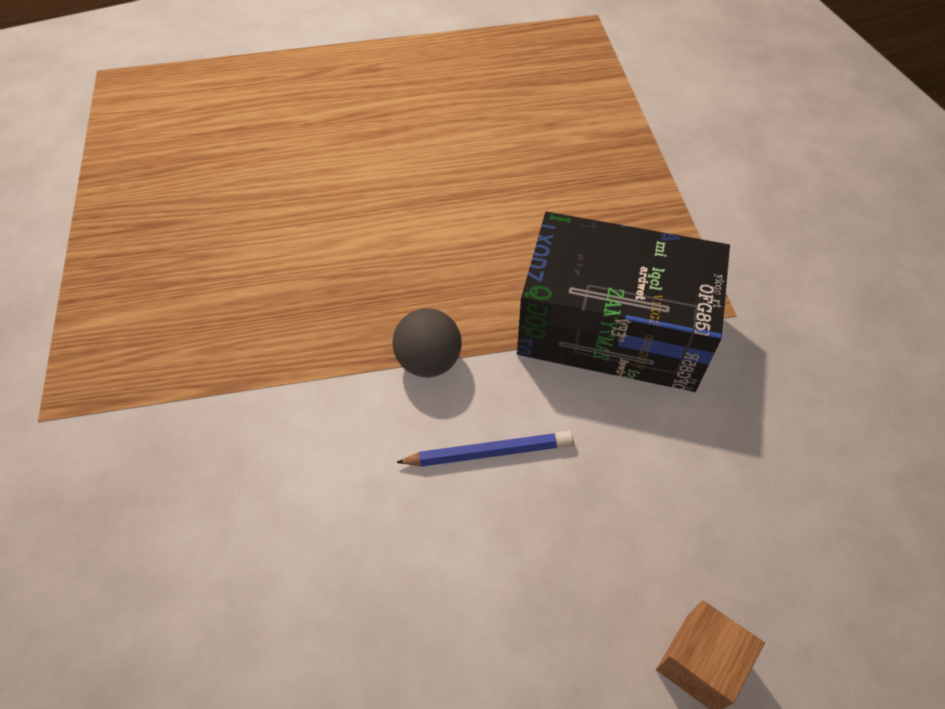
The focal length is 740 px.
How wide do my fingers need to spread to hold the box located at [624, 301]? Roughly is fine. 113 millimetres
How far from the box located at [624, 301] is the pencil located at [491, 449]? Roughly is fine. 115 millimetres
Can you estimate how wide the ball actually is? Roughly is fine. 41 millimetres
